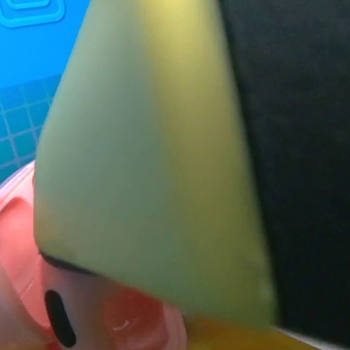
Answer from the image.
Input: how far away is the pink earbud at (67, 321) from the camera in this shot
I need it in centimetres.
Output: approx. 5.7 centimetres
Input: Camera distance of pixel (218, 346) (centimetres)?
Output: approx. 7.0 centimetres
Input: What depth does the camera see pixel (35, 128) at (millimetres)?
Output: approx. 558 millimetres
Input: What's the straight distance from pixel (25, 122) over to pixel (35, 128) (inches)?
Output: approx. 0.7 inches
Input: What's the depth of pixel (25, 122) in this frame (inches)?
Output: approx. 21.4 inches
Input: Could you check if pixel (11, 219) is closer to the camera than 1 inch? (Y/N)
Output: N
